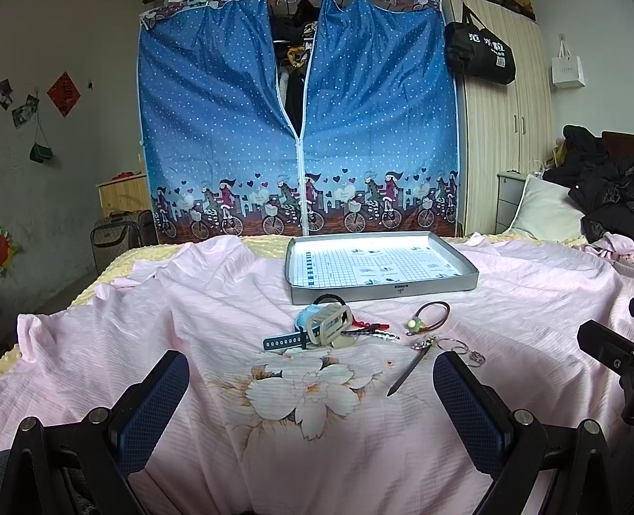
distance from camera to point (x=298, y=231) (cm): 131.2
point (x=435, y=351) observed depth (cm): 31.3
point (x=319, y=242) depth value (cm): 68.6
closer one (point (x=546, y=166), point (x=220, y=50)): point (x=220, y=50)
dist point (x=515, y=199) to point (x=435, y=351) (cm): 128.6
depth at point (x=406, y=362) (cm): 29.0
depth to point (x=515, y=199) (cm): 119.0
